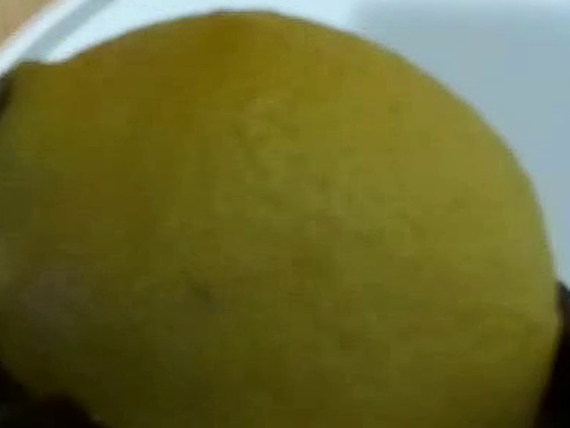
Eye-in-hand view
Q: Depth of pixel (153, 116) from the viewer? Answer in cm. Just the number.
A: 12.9
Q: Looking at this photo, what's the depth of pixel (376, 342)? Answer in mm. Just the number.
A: 125
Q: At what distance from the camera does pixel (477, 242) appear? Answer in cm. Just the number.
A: 13.4
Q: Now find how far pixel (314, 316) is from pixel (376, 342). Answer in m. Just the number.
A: 0.007
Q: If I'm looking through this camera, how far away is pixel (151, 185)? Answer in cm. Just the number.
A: 12.5
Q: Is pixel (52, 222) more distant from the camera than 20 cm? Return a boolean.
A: False
